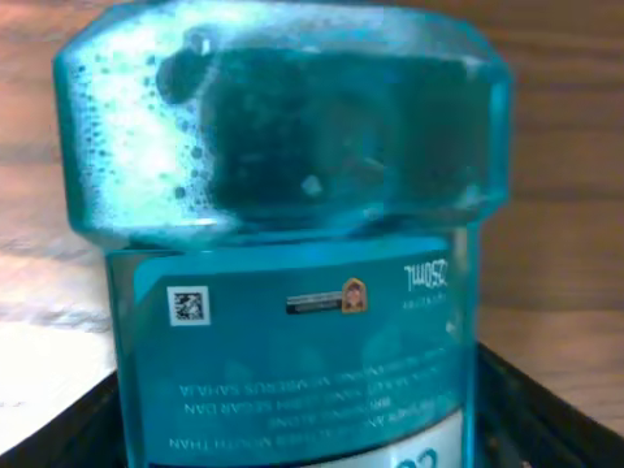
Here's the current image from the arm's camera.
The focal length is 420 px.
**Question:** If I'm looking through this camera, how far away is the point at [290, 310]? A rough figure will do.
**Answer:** 6cm

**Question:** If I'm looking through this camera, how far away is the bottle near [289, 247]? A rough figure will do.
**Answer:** 6cm

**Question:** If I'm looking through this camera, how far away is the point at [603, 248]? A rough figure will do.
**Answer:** 12cm

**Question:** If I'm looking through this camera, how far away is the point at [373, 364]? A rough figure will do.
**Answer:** 7cm

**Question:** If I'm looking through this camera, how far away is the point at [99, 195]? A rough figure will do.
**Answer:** 6cm

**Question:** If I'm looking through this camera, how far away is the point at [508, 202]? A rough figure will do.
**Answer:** 11cm

